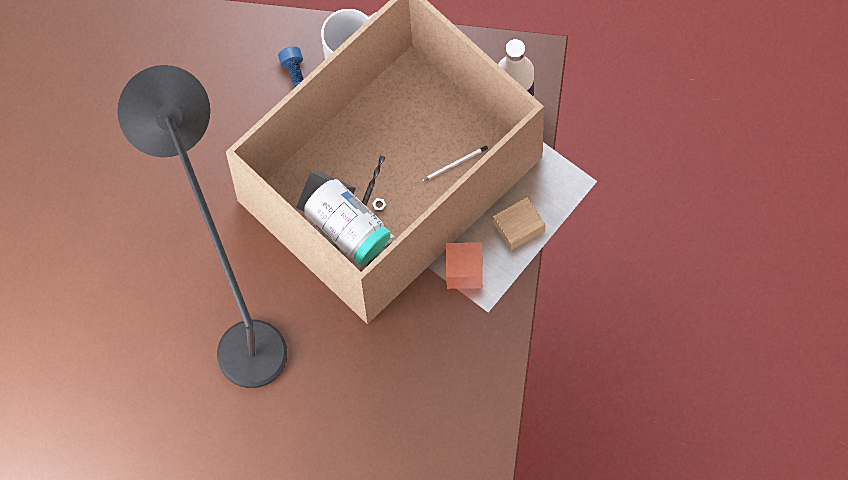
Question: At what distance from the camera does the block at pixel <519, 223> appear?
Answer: Maybe 4.93 meters.

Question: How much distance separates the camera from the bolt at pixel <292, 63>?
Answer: It's about 5.04 meters away.

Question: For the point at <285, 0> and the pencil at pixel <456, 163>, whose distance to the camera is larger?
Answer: The point at <285, 0> is the more distant one.

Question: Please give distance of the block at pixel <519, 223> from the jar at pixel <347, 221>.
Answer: approx 0.33 meters

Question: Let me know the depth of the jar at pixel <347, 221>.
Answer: The camera is 4.73 meters from the jar at pixel <347, 221>.

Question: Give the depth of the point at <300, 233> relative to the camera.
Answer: Somewhere near 4.80 meters.

